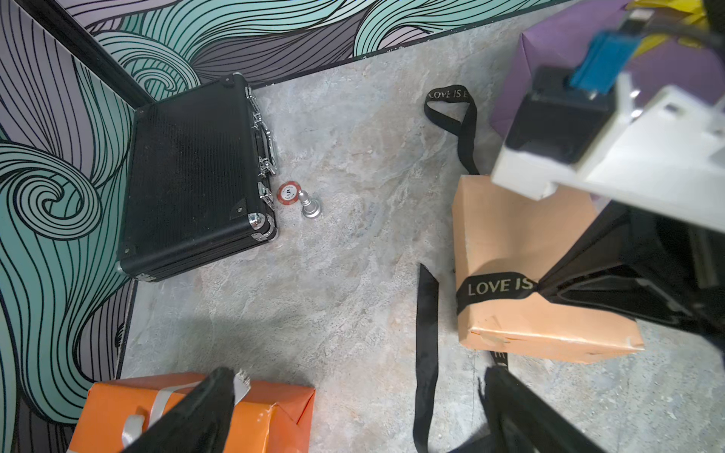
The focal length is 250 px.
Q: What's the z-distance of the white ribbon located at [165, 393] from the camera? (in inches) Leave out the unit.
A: 8.5
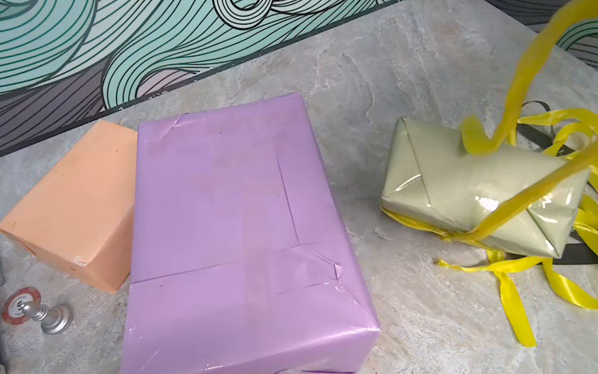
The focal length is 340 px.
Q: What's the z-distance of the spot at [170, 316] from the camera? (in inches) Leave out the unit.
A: 8.9
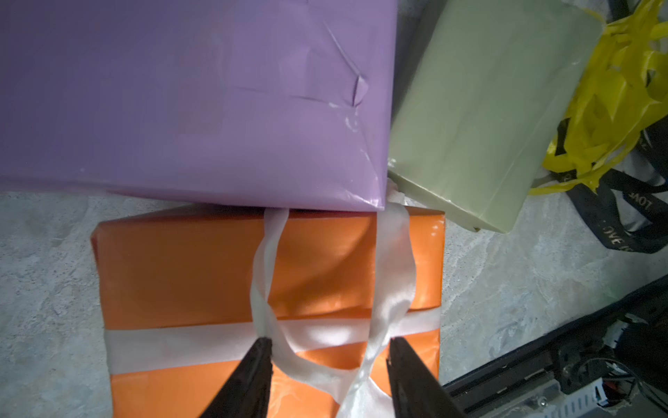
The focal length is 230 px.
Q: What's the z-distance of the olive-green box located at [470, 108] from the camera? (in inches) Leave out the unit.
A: 7.4
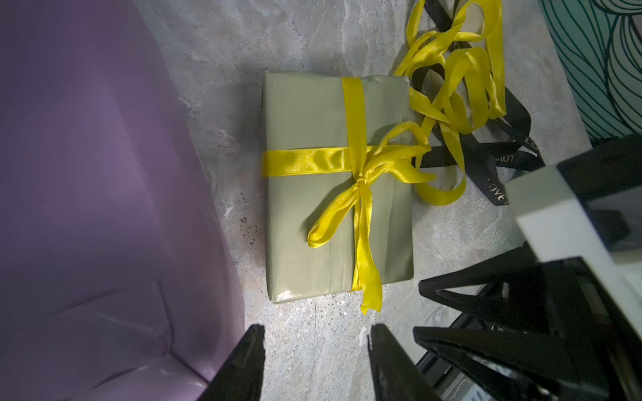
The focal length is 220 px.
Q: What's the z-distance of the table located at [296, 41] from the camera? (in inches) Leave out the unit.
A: 9.5
